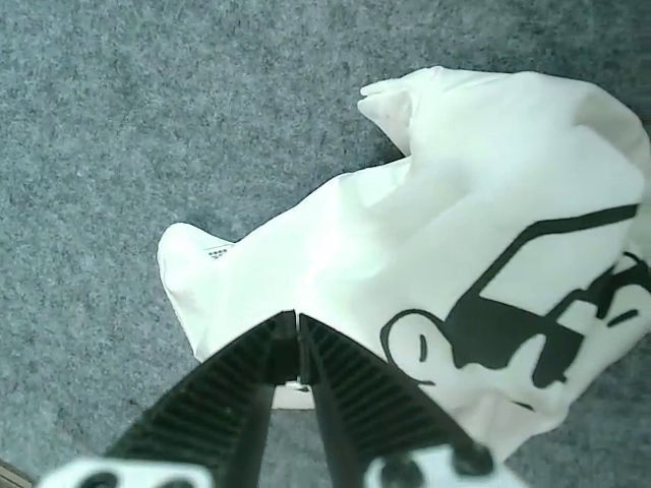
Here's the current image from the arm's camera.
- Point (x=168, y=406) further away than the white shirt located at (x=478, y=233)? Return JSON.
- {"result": false}
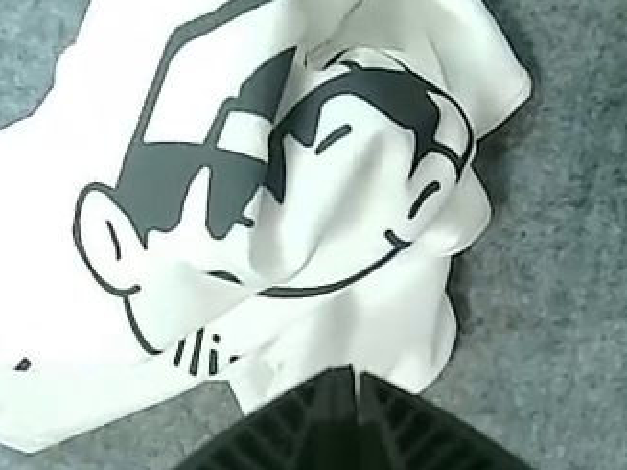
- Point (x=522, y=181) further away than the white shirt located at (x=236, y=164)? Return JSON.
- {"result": true}
